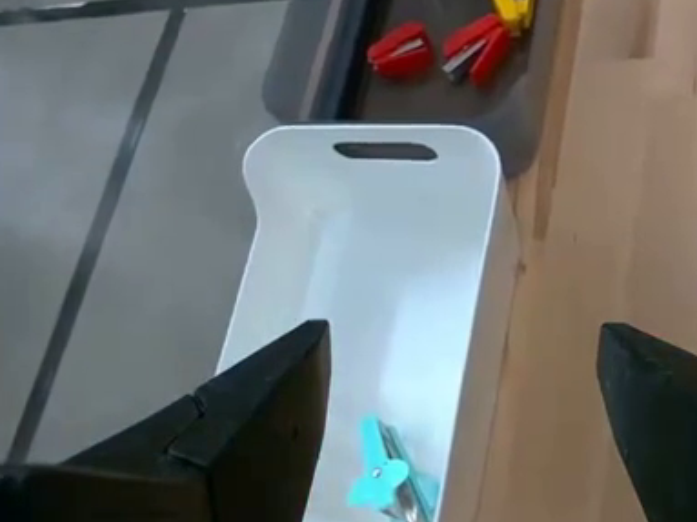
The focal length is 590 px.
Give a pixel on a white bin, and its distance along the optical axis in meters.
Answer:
(375, 381), 0.321 meters

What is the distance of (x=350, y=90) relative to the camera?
38.2 centimetres

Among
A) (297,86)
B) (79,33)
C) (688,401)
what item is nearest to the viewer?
(688,401)

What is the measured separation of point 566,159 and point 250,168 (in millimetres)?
170

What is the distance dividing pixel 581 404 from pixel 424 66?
226mm

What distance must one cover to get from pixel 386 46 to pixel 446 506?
0.894ft

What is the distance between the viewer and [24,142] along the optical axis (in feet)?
7.081

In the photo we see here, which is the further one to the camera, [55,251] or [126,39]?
[126,39]

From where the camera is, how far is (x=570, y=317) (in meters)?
0.286

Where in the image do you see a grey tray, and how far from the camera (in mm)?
(448, 35), 374 mm

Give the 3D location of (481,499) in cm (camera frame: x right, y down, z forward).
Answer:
(6.5, 11.6, 28.0)

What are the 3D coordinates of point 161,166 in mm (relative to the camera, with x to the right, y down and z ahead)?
(-540, -277, 1789)

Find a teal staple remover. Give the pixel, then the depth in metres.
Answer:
(390, 482), 0.262 metres

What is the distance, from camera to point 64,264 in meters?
1.847

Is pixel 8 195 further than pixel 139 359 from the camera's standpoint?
Yes

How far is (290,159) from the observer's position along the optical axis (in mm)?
314

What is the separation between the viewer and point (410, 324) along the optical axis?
322 mm

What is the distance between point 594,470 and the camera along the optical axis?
26.1cm

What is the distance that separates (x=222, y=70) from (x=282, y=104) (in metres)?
1.589

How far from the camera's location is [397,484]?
261 mm
